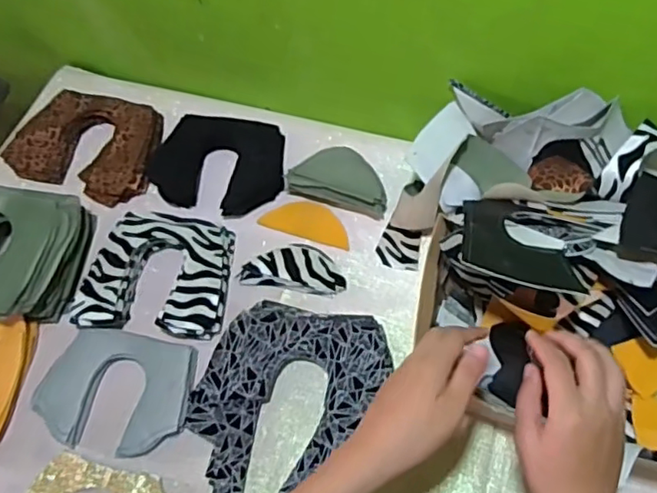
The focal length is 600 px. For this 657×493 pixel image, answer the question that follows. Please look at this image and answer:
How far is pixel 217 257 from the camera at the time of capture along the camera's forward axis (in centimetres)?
68.6

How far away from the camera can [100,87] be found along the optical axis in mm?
860

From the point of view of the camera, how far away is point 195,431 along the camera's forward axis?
62.7cm

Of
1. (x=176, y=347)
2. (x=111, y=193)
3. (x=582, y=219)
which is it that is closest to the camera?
(x=582, y=219)

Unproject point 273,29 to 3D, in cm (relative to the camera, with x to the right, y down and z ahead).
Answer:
(-5.5, -23.9, 67.0)

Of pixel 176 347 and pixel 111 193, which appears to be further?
pixel 111 193

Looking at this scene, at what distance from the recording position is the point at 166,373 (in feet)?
2.154

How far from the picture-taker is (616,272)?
49.3cm

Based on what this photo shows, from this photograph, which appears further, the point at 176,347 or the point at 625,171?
the point at 176,347

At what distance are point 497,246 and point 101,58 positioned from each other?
645mm

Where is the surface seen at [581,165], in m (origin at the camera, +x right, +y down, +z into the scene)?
(0.261, -0.083, 0.579)

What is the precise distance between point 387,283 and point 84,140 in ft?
1.449

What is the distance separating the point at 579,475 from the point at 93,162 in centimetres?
67.3

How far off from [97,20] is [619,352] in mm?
732

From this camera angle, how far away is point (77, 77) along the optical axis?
87.5cm

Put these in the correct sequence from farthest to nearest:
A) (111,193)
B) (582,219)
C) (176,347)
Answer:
(111,193), (176,347), (582,219)

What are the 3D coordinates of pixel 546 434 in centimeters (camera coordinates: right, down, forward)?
(14.9, 12.7, 39.3)

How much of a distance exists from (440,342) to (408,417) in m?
0.067

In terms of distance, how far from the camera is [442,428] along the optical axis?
0.411 meters

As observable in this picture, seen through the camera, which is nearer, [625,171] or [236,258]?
[625,171]

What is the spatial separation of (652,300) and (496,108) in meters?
0.258

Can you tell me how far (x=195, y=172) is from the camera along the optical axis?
780 millimetres

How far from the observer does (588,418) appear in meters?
0.382
